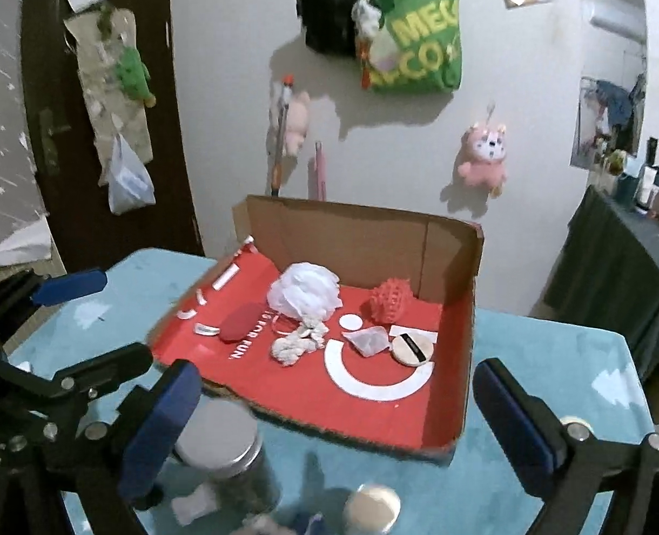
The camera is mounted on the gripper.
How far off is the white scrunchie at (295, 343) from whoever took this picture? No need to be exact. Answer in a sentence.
The depth is 0.39 metres.
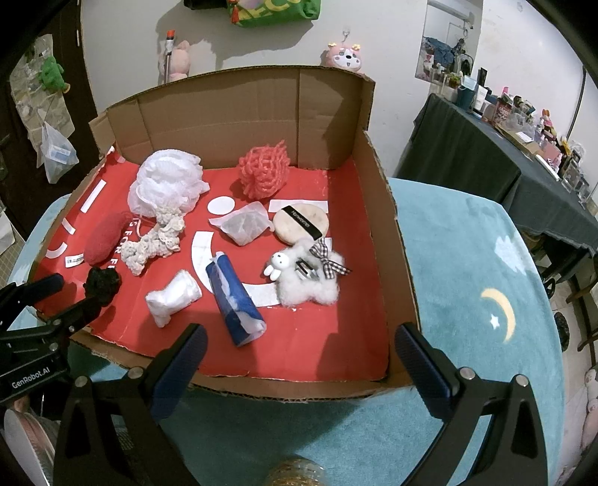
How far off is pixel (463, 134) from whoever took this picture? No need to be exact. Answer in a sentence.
The depth is 0.57 metres.
